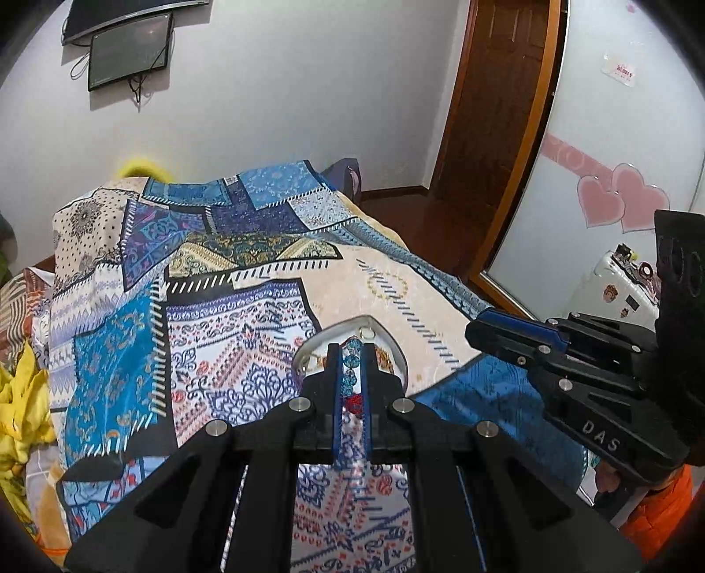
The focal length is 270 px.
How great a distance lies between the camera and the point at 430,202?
2150mm

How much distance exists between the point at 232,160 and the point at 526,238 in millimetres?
1479

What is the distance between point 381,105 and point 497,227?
42.58 inches

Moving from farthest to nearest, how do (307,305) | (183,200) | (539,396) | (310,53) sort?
(310,53)
(183,200)
(307,305)
(539,396)

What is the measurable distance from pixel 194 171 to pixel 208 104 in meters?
0.351

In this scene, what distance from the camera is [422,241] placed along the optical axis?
5.463 ft

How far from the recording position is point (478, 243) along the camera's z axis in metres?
1.782

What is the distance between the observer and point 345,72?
1192 millimetres

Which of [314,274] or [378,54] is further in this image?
[378,54]

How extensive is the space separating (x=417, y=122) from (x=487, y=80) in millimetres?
641

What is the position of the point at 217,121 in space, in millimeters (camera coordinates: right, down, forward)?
(-660, -788, 1020)

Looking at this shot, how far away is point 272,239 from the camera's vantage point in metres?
0.378

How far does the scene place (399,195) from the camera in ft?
6.950

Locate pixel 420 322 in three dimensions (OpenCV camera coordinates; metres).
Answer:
(0.078, 0.045, 0.305)

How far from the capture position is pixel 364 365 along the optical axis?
0.106 metres

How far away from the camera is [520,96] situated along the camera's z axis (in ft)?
3.803

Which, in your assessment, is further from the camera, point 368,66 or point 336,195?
point 368,66
